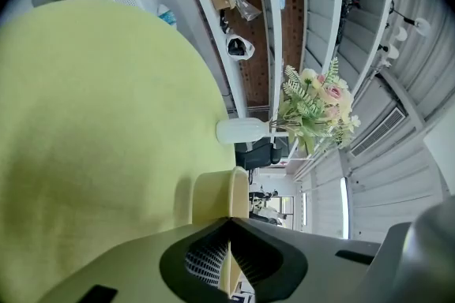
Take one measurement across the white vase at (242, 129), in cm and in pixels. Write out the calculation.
Real size ≈ 5.7 cm
Edges: (242, 119), (243, 142)
Size in pixels = √((243 − 242)² + (142 − 119)²) = 23 px
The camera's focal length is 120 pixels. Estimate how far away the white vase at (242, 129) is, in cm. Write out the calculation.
Depth = focal length × real size / size in pixels = 120 × 5.7 / 23 = 29.7 cm
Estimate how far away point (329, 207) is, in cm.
288.0
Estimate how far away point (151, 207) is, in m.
0.118
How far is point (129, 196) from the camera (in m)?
0.094
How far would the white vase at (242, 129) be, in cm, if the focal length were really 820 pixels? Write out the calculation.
Depth = focal length × real size / size in pixels = 820 × 5.7 / 23 = 203.2 cm
